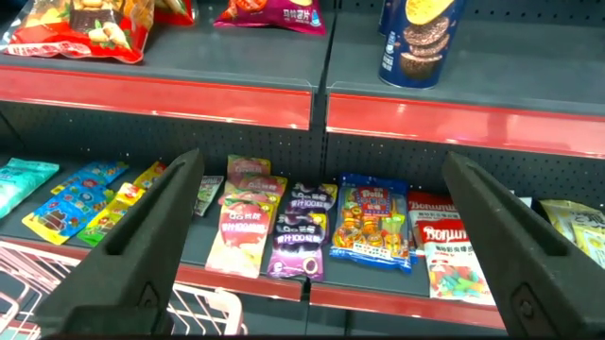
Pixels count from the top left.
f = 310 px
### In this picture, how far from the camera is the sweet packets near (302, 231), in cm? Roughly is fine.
about 66 cm

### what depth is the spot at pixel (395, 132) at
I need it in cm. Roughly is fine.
about 32 cm

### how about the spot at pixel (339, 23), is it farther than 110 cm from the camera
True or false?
false

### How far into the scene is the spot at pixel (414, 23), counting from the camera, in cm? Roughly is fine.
about 29 cm

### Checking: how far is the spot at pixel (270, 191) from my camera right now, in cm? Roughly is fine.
about 72 cm

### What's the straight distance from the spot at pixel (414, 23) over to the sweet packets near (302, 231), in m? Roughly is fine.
about 0.47 m

